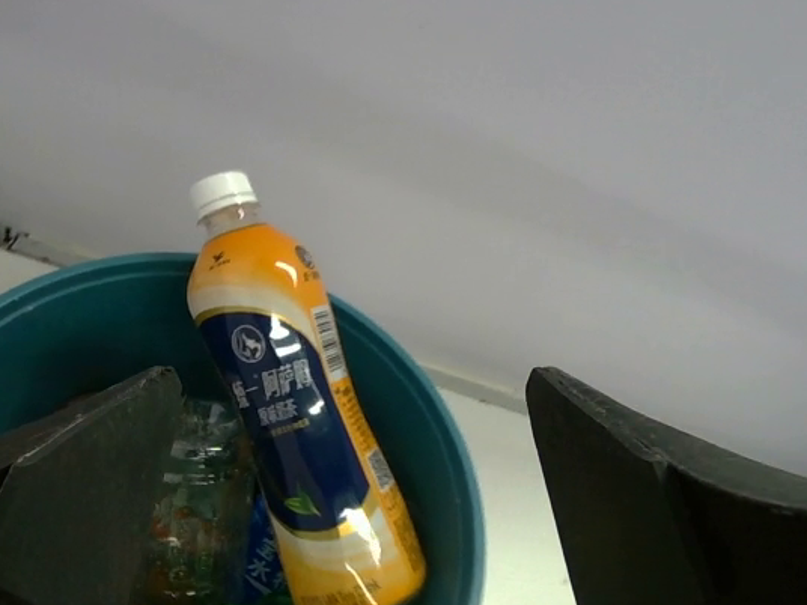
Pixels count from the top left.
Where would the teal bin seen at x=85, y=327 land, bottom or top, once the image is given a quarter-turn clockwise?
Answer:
Top.
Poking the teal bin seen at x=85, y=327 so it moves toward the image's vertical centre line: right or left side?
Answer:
Left.
